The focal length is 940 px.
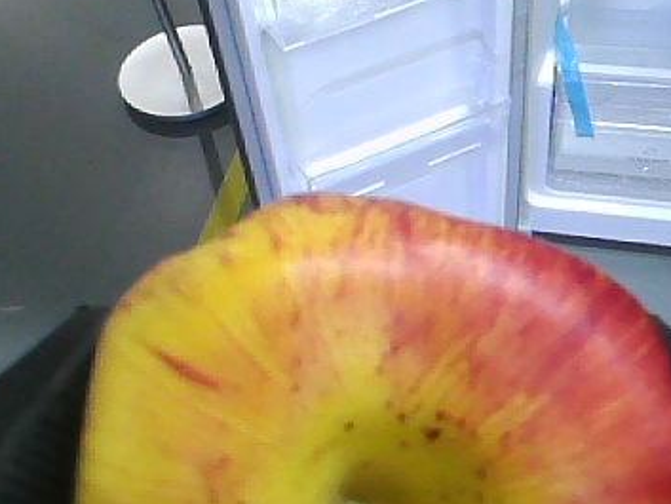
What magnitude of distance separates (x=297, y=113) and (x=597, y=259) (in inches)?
26.78

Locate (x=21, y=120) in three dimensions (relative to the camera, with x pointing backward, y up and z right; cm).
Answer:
(-192.3, 26.9, -63.8)

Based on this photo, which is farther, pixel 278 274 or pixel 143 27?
pixel 143 27

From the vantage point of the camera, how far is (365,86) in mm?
1081

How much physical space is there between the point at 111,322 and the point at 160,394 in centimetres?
1.3

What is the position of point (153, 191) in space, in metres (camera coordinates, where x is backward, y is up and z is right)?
(-1.751, 0.114, -0.339)

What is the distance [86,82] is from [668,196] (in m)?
1.198

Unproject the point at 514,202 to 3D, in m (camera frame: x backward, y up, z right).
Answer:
(-1.383, 0.073, 0.265)

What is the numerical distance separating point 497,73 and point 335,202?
1.078m

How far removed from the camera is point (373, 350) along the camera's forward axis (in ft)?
0.300

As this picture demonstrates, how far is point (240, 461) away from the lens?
89 millimetres

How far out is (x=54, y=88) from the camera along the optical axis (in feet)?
6.477

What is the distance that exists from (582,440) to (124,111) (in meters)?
1.890

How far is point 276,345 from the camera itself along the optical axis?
0.297 ft

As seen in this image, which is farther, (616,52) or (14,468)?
(616,52)

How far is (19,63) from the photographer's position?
80.25 inches

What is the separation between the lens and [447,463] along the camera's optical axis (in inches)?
3.66

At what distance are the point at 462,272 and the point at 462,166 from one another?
1.195 m

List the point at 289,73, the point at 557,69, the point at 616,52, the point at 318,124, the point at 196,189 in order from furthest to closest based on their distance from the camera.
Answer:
the point at 196,189 → the point at 616,52 → the point at 557,69 → the point at 318,124 → the point at 289,73

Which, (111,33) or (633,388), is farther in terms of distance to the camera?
(111,33)

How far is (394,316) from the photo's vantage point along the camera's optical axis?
0.302 feet

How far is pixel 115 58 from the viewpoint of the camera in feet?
6.601

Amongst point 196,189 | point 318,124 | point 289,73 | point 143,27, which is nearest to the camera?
point 289,73
